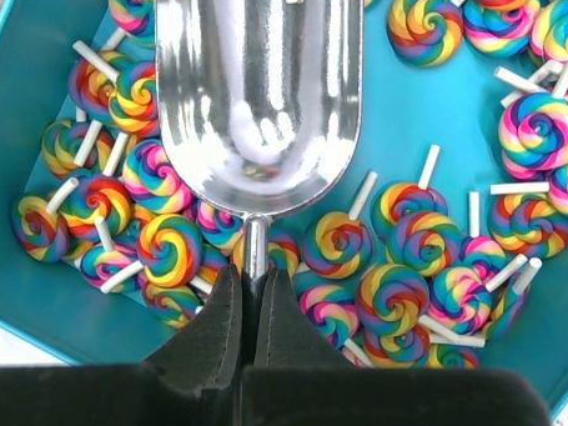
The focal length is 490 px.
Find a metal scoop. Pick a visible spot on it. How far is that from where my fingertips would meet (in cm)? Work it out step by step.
Where the fingertips would meet: pixel (259, 281), depth: about 14.9 cm
Metal scoop: pixel (260, 73), depth: about 12.2 cm
Forward = object depth - fingertip depth = 12.2 - 14.9 = -2.7 cm
Right of the fingertips: about 0.1 cm
Down from the fingertips: about -5.5 cm
Distance = sqrt(forward^2 + right^2 + down^2) = sqrt((-2.7)^2 + 0.1^2 + (-5.5)^2) = 6.1 cm
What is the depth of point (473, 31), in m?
0.165
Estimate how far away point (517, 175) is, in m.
0.169
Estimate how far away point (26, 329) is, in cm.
14.0
